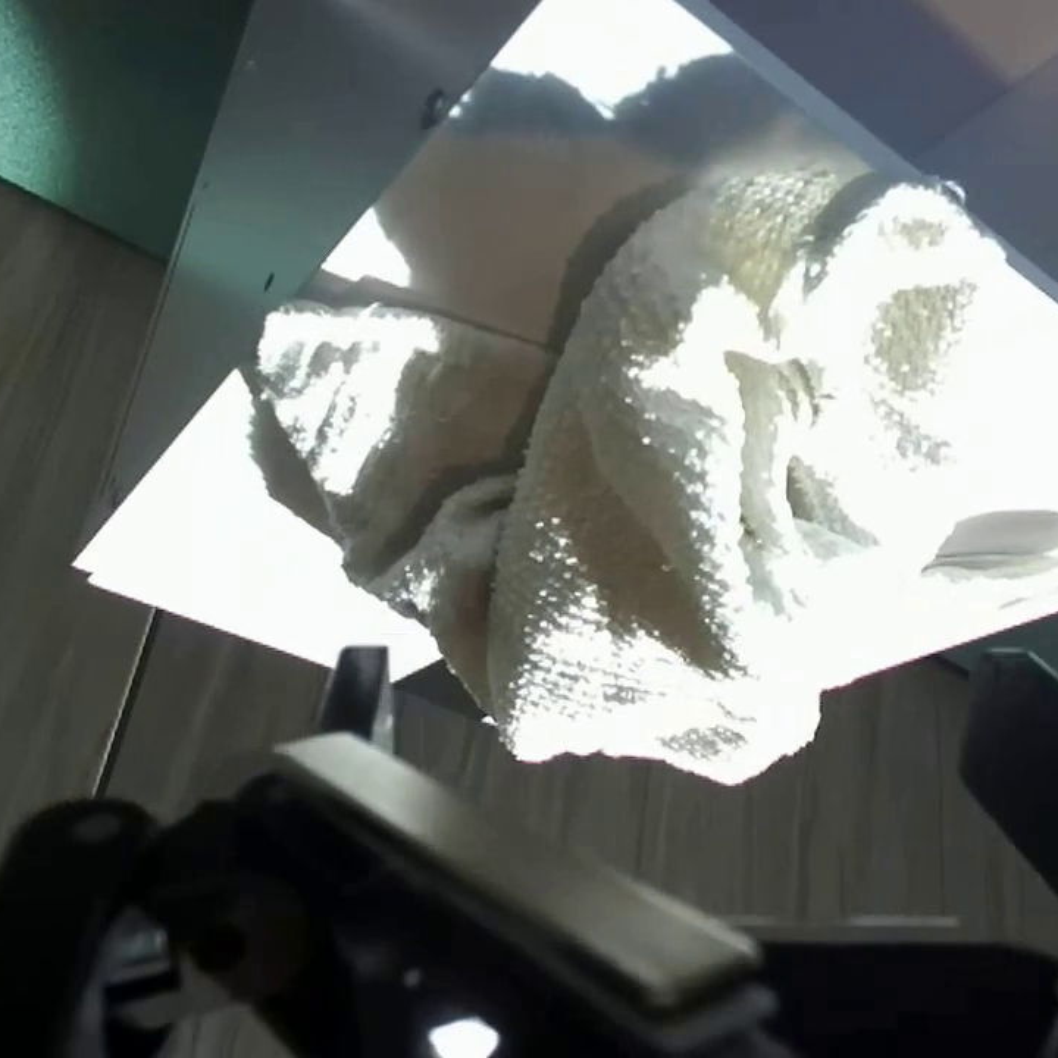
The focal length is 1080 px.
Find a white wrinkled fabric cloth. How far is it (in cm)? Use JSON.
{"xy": [654, 556], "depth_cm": 26.3}
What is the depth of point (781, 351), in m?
0.223
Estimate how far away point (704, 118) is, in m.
0.209
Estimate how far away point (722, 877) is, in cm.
119.3
